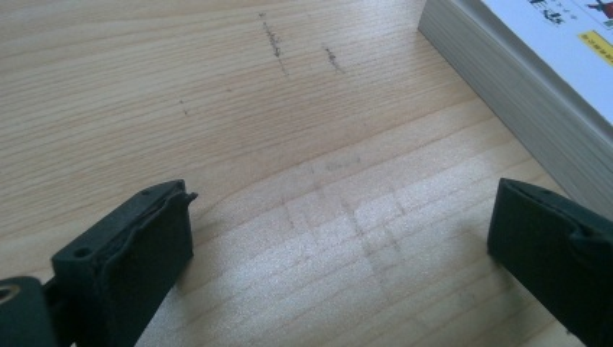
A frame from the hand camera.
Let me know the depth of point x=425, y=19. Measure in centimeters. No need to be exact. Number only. 13
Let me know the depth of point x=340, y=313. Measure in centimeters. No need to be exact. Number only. 9
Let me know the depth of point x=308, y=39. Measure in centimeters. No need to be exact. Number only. 14
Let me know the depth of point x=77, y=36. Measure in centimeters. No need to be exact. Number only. 14
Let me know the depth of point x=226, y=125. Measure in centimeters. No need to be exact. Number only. 12
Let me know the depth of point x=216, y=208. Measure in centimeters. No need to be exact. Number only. 10
